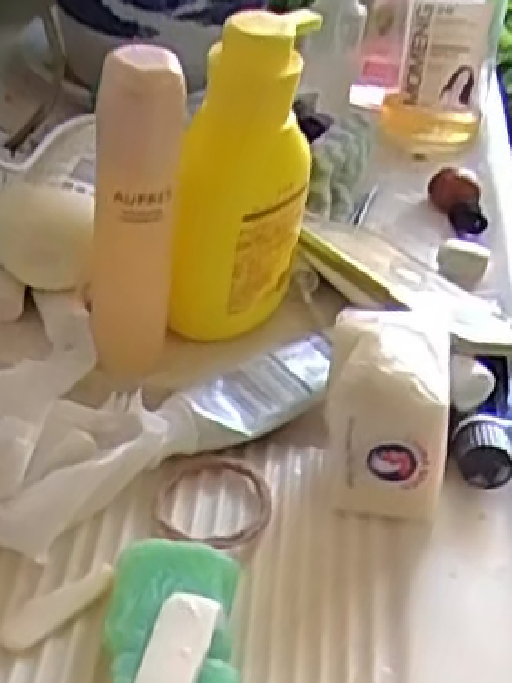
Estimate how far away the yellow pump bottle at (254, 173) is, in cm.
54.1
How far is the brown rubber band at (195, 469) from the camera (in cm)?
50.3
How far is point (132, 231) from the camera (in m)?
0.503
